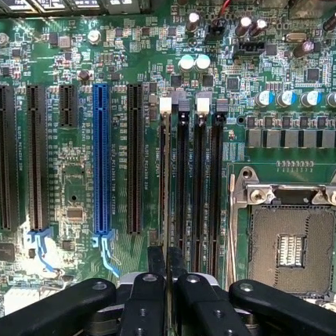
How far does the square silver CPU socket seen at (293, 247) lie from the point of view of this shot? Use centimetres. roughly 19.4 cm
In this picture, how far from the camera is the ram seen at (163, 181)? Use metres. roughly 0.188 m
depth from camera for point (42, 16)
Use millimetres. roughly 180 mm
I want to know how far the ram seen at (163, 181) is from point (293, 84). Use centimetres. roughly 9.4 cm
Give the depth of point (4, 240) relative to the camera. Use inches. roughly 7.6 in
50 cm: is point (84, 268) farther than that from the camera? no
